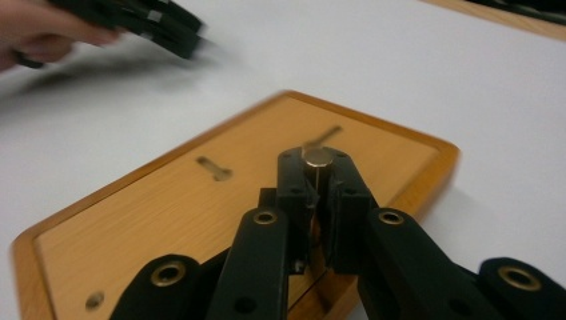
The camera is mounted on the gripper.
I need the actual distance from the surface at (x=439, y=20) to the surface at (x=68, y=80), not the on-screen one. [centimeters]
Roughly 37.8 cm
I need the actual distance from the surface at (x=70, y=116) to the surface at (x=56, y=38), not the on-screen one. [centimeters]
Roughly 6.4 cm
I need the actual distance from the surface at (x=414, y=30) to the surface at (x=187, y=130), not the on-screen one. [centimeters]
Roughly 24.9 cm
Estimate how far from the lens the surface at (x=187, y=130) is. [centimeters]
Roughly 21.4 cm
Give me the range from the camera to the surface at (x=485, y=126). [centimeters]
Roughly 20.0 cm
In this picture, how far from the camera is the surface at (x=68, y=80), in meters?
Roughly 0.269 m
